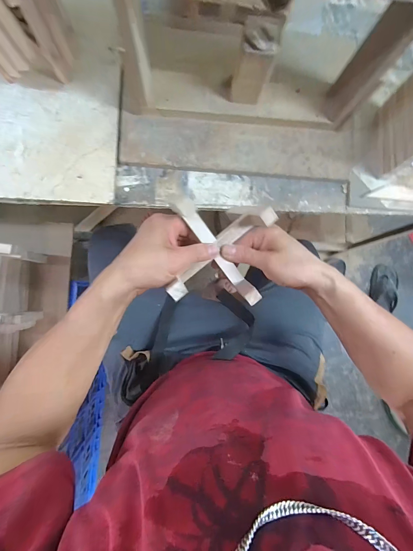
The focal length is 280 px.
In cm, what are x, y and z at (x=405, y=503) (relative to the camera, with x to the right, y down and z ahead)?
(13.0, 14.9, 18.3)

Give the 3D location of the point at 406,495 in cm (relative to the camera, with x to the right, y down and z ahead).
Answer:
(13.6, 15.0, 19.0)

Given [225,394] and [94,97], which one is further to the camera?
[94,97]

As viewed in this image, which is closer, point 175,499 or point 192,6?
point 175,499

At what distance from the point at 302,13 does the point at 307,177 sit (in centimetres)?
35.0

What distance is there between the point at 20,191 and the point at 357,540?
617 millimetres

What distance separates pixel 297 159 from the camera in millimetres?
547

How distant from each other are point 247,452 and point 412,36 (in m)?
0.520

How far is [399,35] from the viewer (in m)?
0.366

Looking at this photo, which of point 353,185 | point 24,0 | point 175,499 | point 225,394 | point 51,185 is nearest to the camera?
point 175,499

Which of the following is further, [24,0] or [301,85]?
[301,85]

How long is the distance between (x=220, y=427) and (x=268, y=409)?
0.061 m

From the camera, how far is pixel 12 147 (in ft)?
1.639

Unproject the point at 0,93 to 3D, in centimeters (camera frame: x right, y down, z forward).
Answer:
(-37.3, -32.9, 50.5)

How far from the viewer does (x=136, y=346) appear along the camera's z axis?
513 millimetres

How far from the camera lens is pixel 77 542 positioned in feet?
0.575

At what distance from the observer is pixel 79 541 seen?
6.89 inches

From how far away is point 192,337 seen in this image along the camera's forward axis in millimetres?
537

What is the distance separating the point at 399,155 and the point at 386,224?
2.532 feet

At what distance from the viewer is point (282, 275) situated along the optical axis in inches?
13.79

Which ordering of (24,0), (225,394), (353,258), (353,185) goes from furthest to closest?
(353,258)
(353,185)
(24,0)
(225,394)

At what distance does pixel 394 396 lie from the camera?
0.378 m

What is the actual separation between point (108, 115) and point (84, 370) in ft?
1.500
